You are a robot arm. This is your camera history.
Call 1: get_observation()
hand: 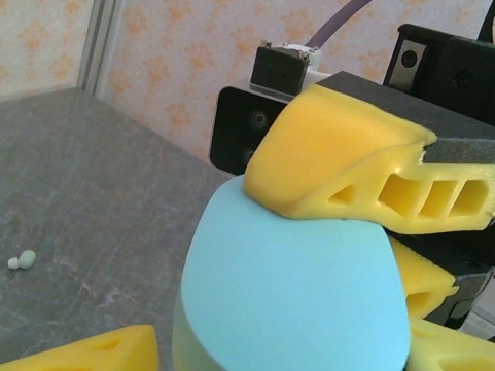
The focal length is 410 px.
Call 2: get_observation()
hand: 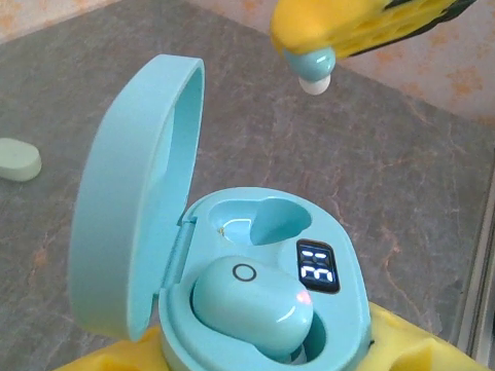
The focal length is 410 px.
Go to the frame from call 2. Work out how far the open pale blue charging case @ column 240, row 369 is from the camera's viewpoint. 60 mm
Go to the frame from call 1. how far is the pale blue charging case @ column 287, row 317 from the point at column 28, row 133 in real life 648 mm
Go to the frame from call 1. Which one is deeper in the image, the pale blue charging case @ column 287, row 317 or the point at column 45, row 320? the point at column 45, row 320
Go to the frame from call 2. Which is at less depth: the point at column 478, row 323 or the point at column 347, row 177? the point at column 478, row 323
